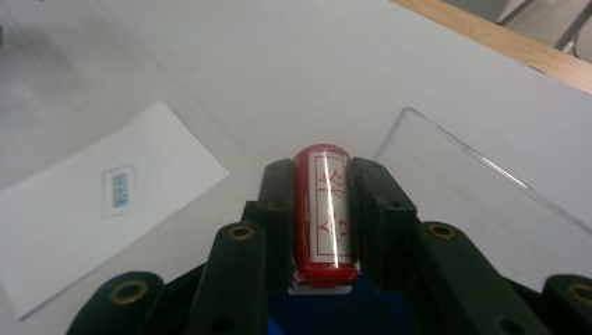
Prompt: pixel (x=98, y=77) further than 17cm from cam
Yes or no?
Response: Yes

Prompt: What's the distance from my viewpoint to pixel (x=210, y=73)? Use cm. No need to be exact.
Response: 31cm

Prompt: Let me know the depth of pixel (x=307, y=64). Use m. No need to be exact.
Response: 0.32m

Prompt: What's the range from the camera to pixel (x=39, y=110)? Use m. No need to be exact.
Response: 0.28m

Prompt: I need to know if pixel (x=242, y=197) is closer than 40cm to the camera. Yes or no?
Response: Yes

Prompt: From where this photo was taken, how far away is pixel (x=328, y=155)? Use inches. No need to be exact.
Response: 4in

